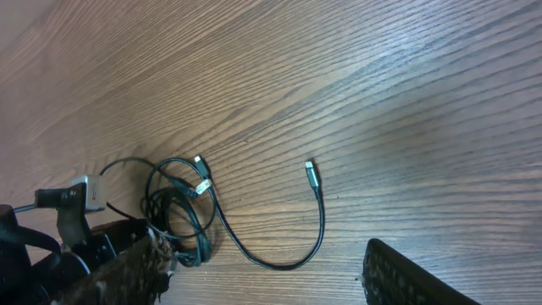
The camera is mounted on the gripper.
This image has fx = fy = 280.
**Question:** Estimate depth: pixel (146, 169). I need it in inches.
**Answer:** 16.0 inches

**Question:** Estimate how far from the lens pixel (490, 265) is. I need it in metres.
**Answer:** 0.240 metres

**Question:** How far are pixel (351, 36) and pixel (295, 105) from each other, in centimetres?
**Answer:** 8.4 centimetres

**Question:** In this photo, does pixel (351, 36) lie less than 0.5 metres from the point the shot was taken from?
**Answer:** yes

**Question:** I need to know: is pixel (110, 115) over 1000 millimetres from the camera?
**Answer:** no

